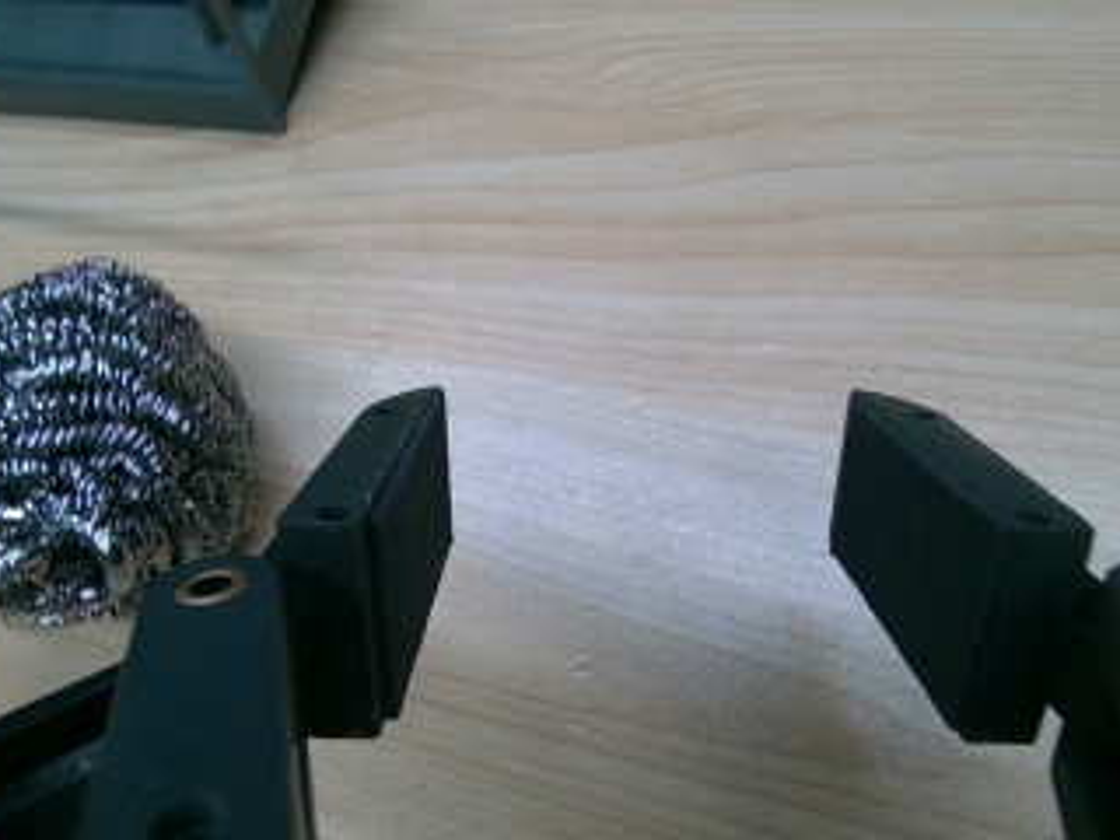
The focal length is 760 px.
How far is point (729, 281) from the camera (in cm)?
16.0
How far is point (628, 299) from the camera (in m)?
0.16
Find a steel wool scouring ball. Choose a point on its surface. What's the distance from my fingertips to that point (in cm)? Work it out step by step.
Where the fingertips would meet: pixel (639, 463), depth ≈ 11.2 cm
Steel wool scouring ball: pixel (64, 414), depth ≈ 10.8 cm
Ahead = object depth - fingertip depth = 10.8 - 11.2 = -0.4 cm
Right of the fingertips ≈ -8.3 cm
Down from the fingertips ≈ -0.7 cm
Distance = √(ahead² + right² + down²) = √((-0.4)² + (-8.3)² + (-0.7)²) = 8.3 cm
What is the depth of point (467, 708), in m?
0.12
